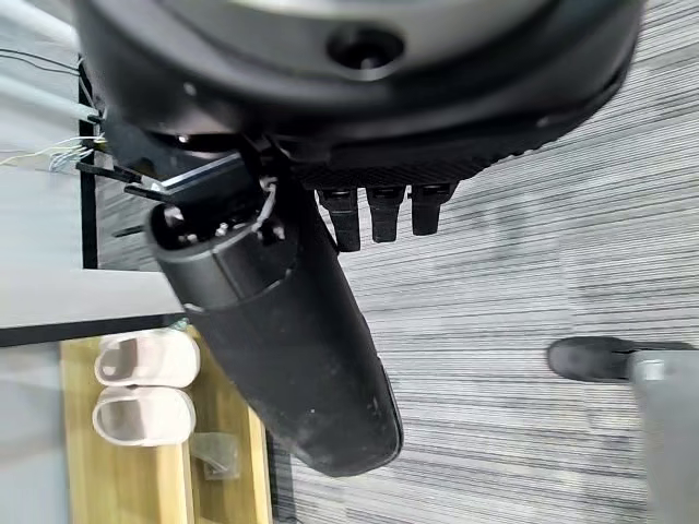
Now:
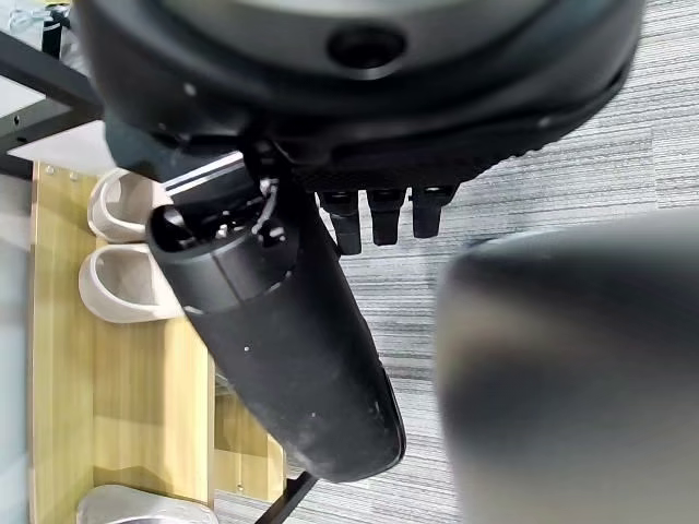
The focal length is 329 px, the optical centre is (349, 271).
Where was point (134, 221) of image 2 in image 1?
[127, 370]
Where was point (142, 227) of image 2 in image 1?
[133, 375]
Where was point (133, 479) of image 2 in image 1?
out of view
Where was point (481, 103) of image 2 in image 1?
on the gripper
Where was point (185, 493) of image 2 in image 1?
out of view
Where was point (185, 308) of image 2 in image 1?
on the gripper
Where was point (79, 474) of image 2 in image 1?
out of view
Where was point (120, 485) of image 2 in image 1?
out of view
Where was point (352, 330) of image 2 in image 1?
on the gripper
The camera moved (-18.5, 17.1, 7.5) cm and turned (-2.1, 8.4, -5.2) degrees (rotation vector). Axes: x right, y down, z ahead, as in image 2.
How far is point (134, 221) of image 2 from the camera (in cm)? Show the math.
Match in image 1: (127, 370)
Lens distortion: small
Corrected for the turn = (127, 370) rotated by (2.1, -8.4, 5.2) degrees = (42, 343)
Parallax in y = 343 - 221 = 122 px
Pixels from centre = 343 - 271 = 72 px
Depth = (focal length * move down - pixels from centre * move ahead) / parallax = (329 * 17.1 - 72 * 7.5) / 122 = (5625.9 - 540) / 122 = 5085.9 / 122 = 41.7 cm
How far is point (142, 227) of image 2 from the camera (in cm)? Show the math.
Match in image 1: (133, 375)
Lens distortion: small
Corrected for the turn = (133, 375) rotated by (2.1, -8.4, 5.2) degrees = (50, 349)
Parallax in y = 349 - 227 = 122 px
Pixels from centre = 349 - 271 = 78 px
Depth = (focal length * move down - pixels from centre * move ahead) / parallax = (329 * 17.1 - 78 * 7.5) / 122 = (5625.9 - 585) / 122 = 5040.9 / 122 = 41.3 cm
